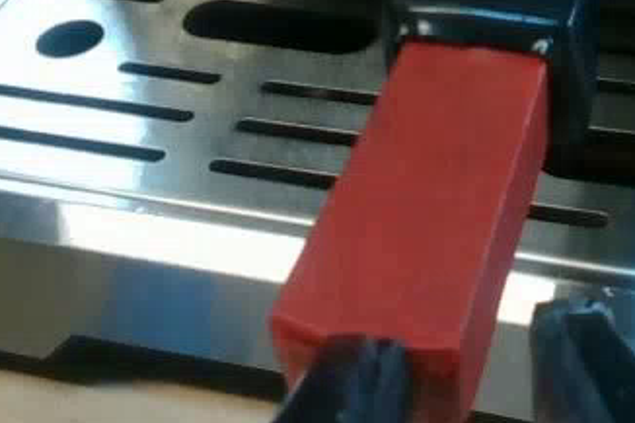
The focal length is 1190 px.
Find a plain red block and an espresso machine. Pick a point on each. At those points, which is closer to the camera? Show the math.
Plain red block: at (410, 254), depth ≈ 12.3 cm
Espresso machine: at (84, 131), depth ≈ 29.7 cm
Depths: 12.3 < 29.7
Closer to the camera: plain red block
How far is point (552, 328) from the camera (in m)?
0.105
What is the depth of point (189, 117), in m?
0.301
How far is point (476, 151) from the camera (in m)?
0.134
